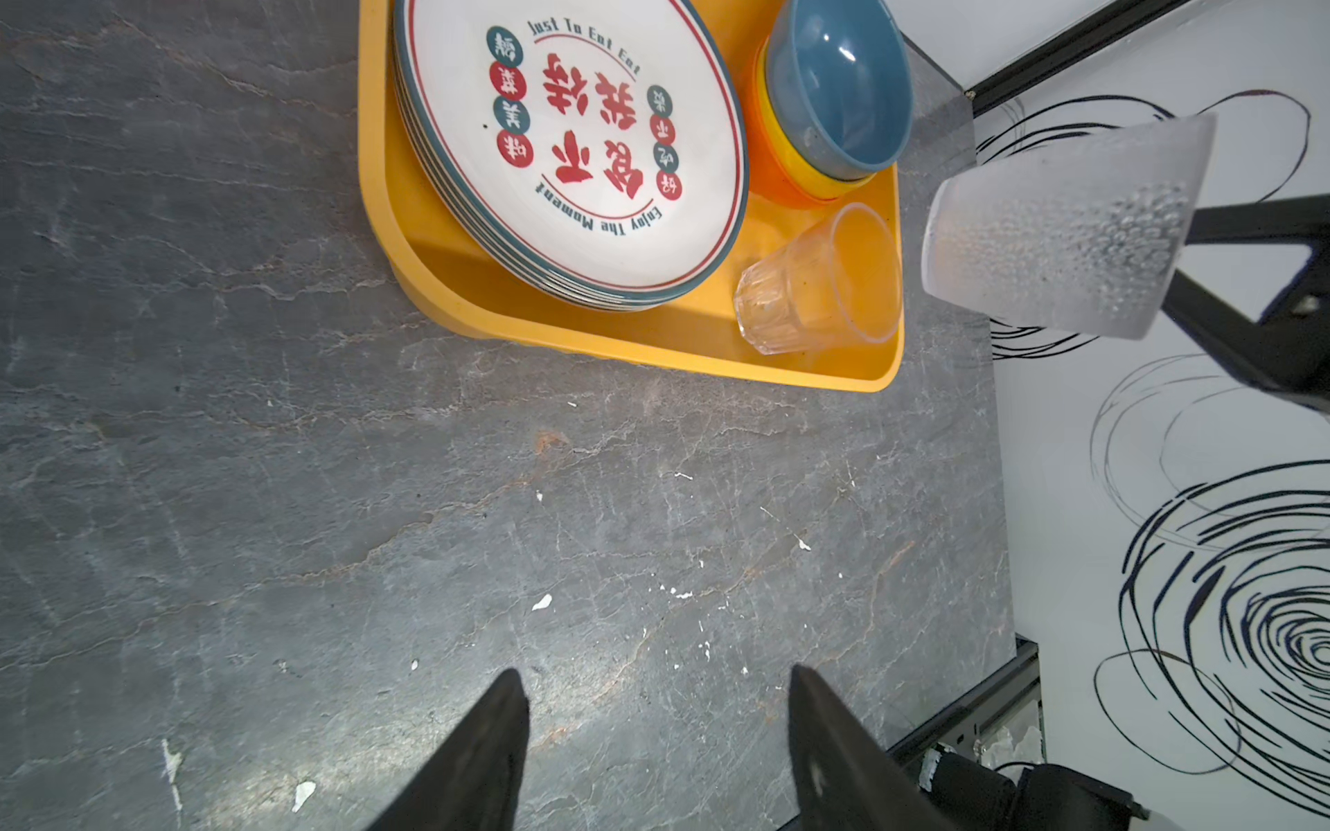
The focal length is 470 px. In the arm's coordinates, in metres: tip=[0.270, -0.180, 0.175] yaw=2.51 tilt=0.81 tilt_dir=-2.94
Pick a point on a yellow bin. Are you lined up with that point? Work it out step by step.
Yellow bin: at (686, 336)
Where the gripper would land if lowered straight down: (457, 561)
Offset right in the image ≈ 0.142 m
Offset up in the image ≈ 0.128 m
Image right, in the arm's axes = (cos(yaw), sin(yaw)) = (cos(2.51), sin(2.51)) = (-0.807, 0.590)
Image up, in the arm's axes = (-sin(yaw), cos(yaw)) = (-0.590, -0.807)
Move = offset right * image right + offset up * image up = 0.142 * (-0.807, 0.590) + 0.128 * (-0.590, -0.807) = (-0.190, -0.020) m
Goal = tip + move = (0.270, -0.180) + (-0.190, -0.020) = (0.080, -0.200) m
Length of the move = sqrt((-0.190)^2 + (-0.020)^2) = 0.191 m
Lined up (within 0.02 m)? 0.191 >= 0.02, so no
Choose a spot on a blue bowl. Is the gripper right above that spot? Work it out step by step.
Blue bowl: at (838, 67)
Where the gripper would land if lowered straight down: (457, 561)
Offset right in the image ≈ 0.219 m
Offset up in the image ≈ 0.302 m
Image right, in the arm's axes = (cos(yaw), sin(yaw)) = (cos(2.51), sin(2.51)) = (-0.807, 0.590)
Image up, in the arm's axes = (-sin(yaw), cos(yaw)) = (-0.590, -0.807)
Move = offset right * image right + offset up * image up = 0.219 * (-0.807, 0.590) + 0.302 * (-0.590, -0.807) = (-0.355, -0.115) m
Goal = tip + move = (0.270, -0.180) + (-0.355, -0.115) = (-0.085, -0.295) m
Length of the move = sqrt((-0.355)^2 + (-0.115)^2) = 0.373 m
Lined up (within 0.02 m)? 0.373 >= 0.02, so no
